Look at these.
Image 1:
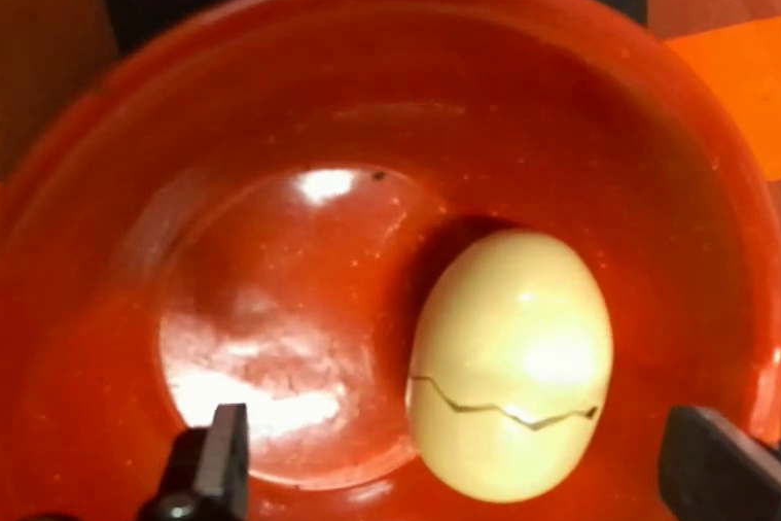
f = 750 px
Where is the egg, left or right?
right
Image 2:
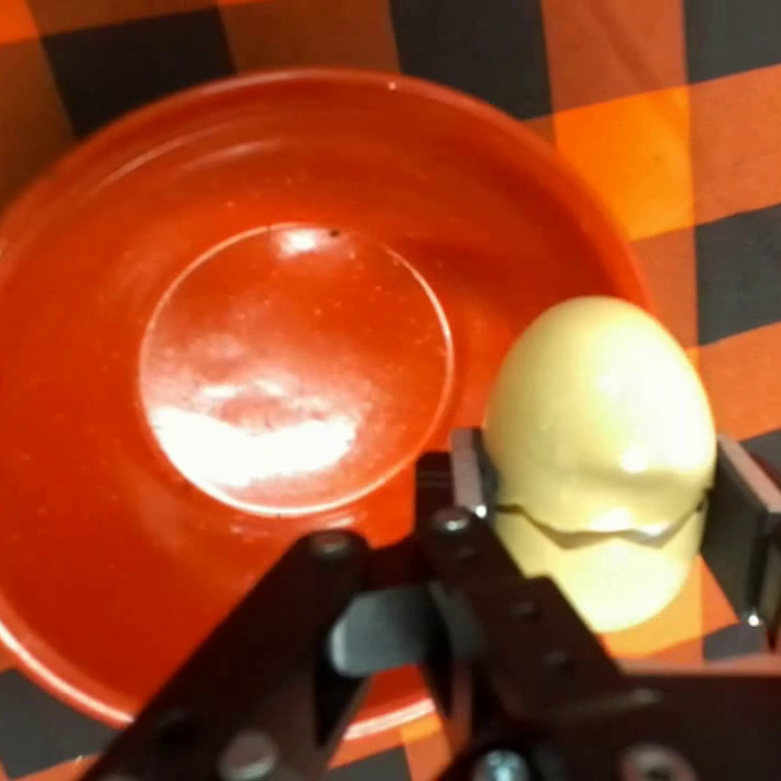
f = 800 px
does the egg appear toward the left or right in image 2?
right
